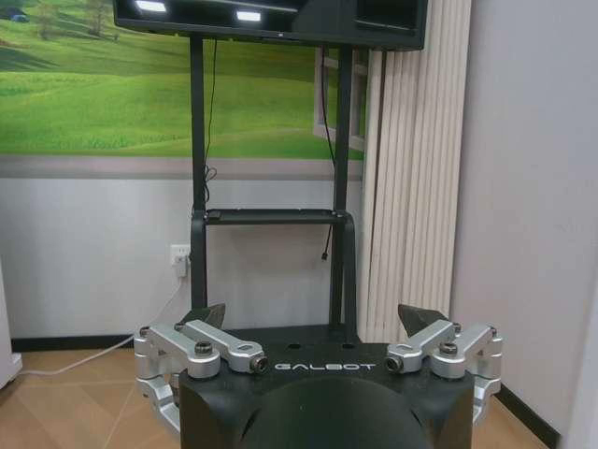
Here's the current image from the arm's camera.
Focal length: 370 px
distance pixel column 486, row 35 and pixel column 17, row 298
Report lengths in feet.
6.6 feet
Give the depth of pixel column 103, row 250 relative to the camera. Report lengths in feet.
4.7 feet
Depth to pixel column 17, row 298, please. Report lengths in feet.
4.6 feet
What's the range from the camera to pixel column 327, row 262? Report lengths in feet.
5.1 feet
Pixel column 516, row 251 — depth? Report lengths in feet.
3.8 feet
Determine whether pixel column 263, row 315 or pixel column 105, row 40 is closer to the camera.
pixel column 105, row 40
